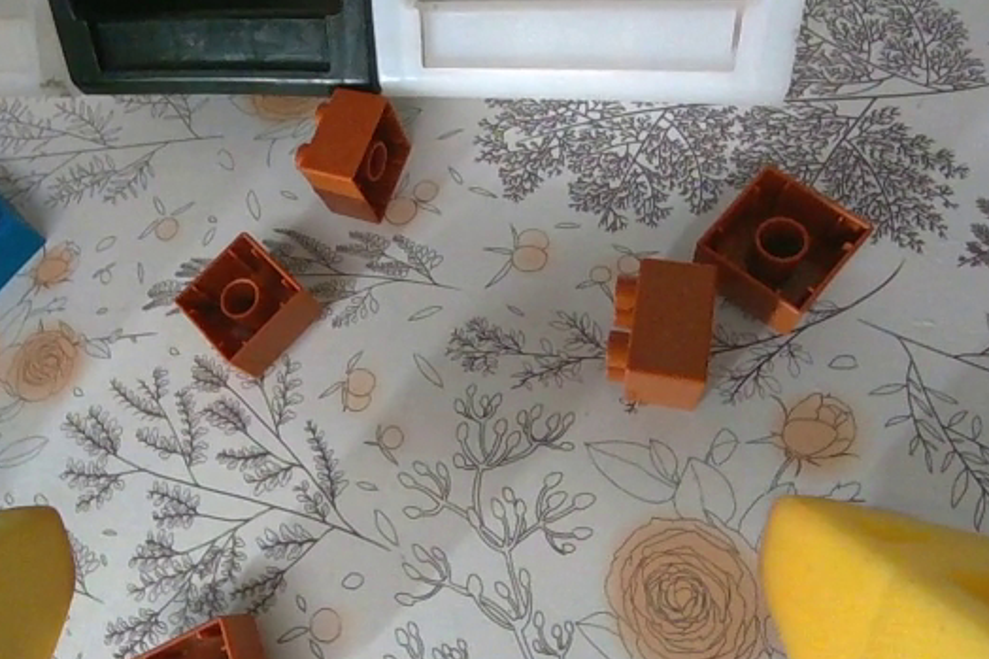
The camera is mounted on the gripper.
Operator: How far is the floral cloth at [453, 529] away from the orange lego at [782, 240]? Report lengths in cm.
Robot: 12.1 cm.
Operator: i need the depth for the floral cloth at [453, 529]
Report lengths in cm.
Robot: 20.7 cm.
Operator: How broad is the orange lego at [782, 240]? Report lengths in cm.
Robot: 3.1 cm.
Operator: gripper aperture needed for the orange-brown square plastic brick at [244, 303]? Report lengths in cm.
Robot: 3.6 cm.
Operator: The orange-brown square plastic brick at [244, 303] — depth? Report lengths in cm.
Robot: 23.5 cm.
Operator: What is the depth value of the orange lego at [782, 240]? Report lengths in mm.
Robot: 200 mm.
